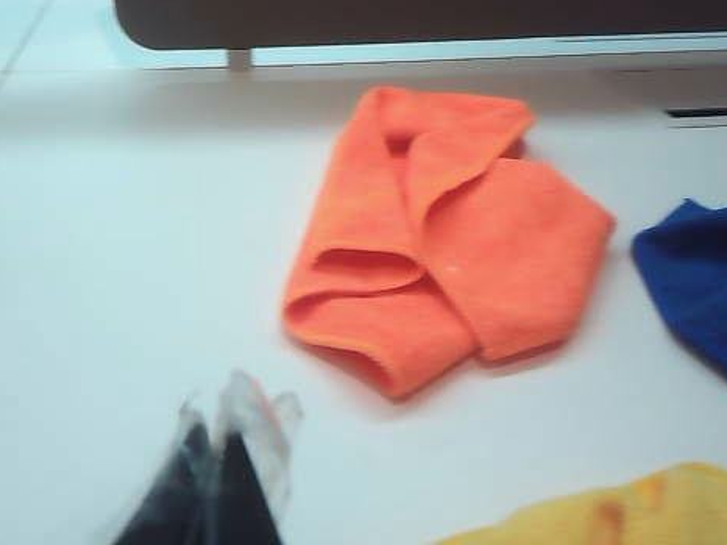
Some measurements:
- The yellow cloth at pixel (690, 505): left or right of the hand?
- Right, I think.
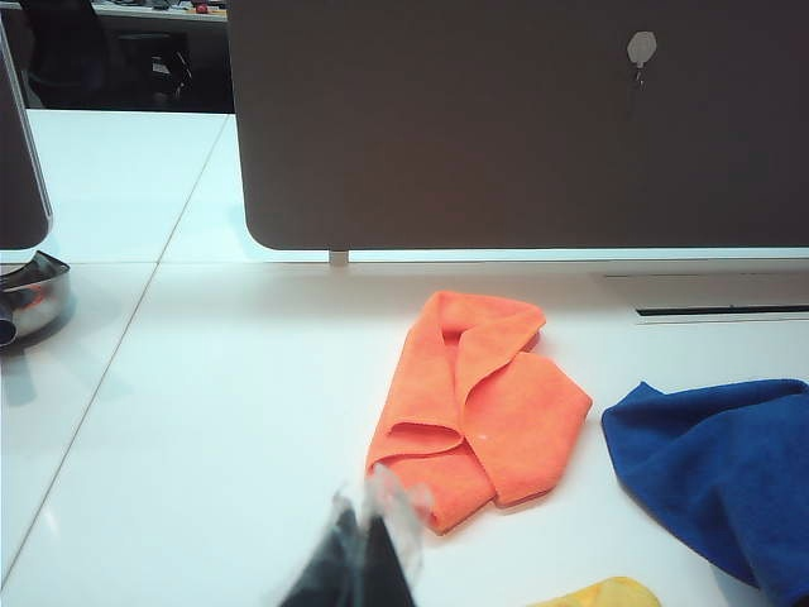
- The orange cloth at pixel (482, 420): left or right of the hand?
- Right, I think.
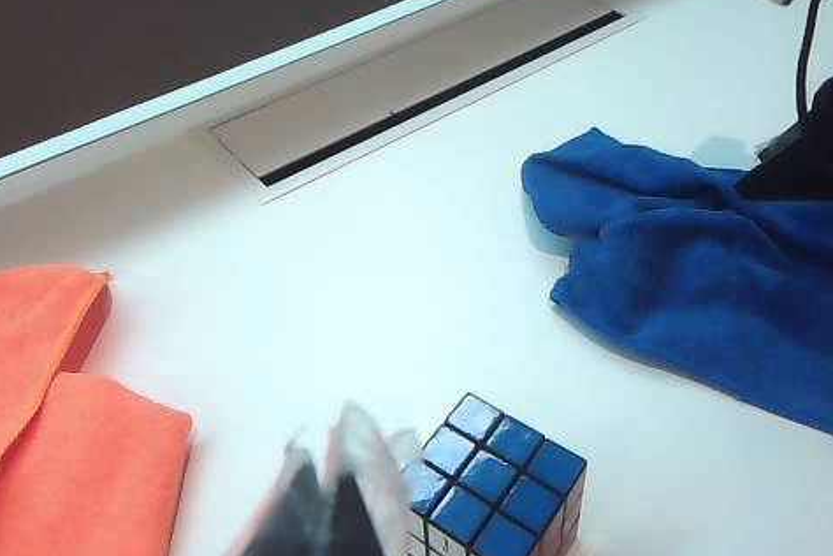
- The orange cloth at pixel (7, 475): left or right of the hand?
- Left, I think.
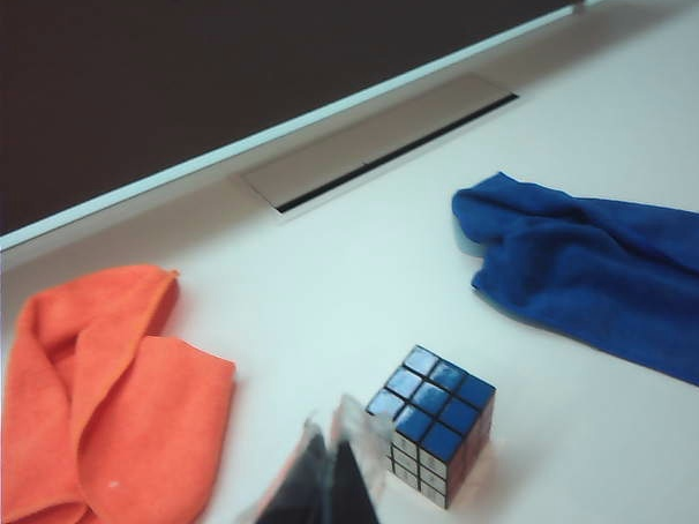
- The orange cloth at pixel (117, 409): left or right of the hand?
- Left, I think.
